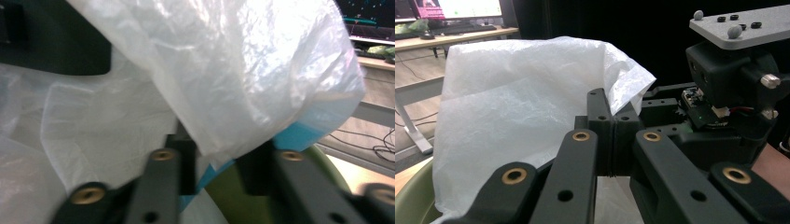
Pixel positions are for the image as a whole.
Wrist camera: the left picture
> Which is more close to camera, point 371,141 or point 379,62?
Point 379,62
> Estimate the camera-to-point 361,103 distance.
About 155 centimeters
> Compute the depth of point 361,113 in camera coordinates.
About 157 centimeters
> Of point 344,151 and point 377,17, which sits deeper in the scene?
Point 344,151
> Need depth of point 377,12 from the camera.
About 135 centimeters
